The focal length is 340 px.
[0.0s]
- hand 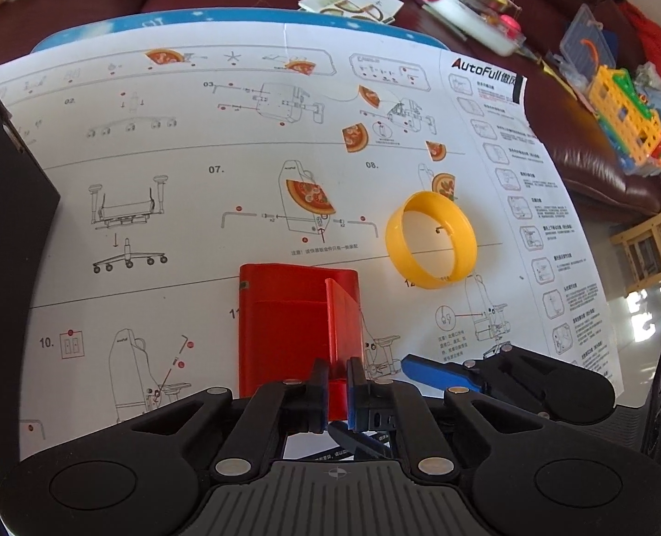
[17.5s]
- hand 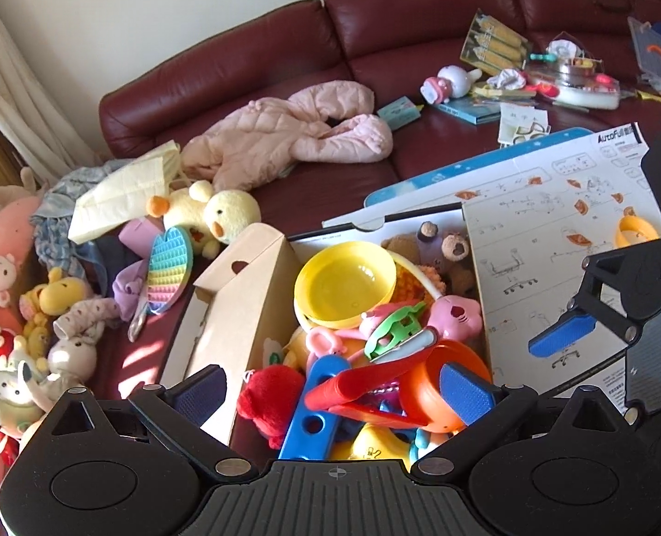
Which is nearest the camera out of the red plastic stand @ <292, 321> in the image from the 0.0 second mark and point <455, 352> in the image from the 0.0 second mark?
That would be the red plastic stand @ <292, 321> in the image from the 0.0 second mark.
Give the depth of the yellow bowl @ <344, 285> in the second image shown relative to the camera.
Approximately 36.5 cm.
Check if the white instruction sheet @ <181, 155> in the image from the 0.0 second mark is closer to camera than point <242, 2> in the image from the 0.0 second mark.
Yes.
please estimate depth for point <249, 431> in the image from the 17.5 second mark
Close to 29.2 cm.
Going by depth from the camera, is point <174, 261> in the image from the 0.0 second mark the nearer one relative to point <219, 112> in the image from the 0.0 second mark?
Yes.
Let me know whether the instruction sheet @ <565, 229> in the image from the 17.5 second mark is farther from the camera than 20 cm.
Yes.
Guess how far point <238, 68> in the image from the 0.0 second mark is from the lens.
It's roughly 28.8 cm from the lens.
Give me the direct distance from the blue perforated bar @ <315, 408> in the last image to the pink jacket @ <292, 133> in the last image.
Looks like 79.6 cm.
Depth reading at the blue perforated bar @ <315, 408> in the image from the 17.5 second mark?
About 21.9 cm.
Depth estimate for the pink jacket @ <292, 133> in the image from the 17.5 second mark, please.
Maybe 86.5 cm.
